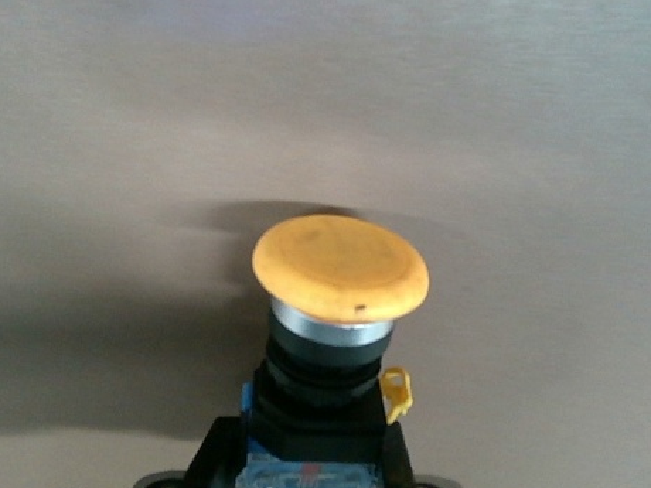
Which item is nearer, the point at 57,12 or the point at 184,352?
the point at 57,12

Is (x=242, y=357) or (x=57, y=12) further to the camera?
(x=242, y=357)

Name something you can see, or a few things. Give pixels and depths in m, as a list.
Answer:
- button (340,273): 0.116 m

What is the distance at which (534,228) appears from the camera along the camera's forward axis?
0.147 metres

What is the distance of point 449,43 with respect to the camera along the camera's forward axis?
12.1 centimetres

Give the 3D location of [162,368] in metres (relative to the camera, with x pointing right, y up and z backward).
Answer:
(-0.045, -0.034, -0.151)

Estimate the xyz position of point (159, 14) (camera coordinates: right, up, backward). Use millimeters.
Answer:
(-33, 45, -110)

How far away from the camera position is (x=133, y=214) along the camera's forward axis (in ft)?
0.423

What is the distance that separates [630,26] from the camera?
124mm

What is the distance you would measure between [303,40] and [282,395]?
0.267 feet

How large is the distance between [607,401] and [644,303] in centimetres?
4.1

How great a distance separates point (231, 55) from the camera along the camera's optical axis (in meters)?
0.116

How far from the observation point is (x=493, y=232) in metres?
0.146

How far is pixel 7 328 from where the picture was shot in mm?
138

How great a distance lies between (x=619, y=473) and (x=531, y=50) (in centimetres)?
17.1

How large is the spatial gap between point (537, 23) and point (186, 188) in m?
0.087

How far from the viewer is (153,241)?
0.436ft

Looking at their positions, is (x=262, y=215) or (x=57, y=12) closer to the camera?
(x=57, y=12)
